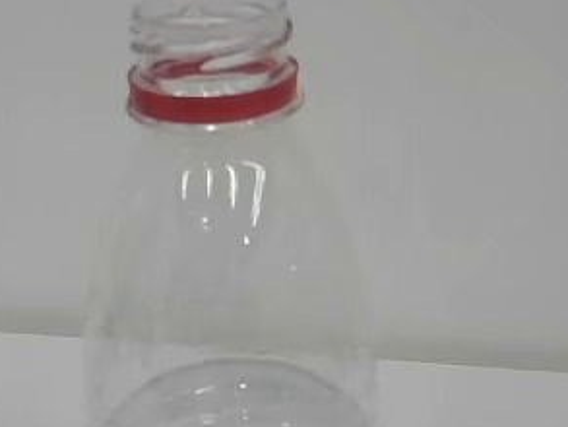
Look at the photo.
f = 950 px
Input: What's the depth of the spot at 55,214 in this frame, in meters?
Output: ~0.462 m
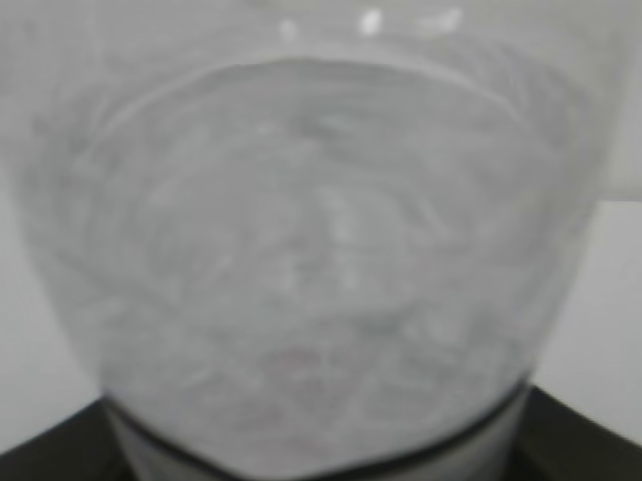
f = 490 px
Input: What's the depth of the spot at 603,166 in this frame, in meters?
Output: ~0.365 m
